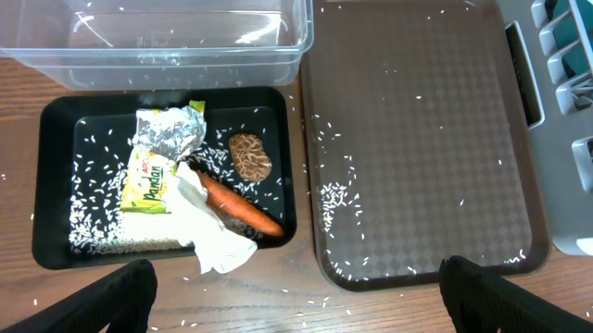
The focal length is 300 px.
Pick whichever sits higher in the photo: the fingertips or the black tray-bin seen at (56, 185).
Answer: the black tray-bin seen at (56, 185)
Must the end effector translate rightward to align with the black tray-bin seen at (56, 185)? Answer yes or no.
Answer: no
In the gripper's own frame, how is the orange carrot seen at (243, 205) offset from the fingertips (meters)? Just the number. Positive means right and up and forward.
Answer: -0.063, -0.118, 0.217
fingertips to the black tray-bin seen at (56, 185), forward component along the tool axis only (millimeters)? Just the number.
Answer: 220
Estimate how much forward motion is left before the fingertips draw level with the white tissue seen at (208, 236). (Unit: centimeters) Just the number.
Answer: 16.3
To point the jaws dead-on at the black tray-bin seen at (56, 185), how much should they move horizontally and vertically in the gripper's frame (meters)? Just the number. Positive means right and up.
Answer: -0.273, -0.094
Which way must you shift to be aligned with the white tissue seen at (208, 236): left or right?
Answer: left
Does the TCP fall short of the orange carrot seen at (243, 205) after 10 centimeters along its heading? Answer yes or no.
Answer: yes
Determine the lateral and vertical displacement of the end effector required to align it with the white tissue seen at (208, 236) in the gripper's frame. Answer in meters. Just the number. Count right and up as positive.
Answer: -0.088, -0.119
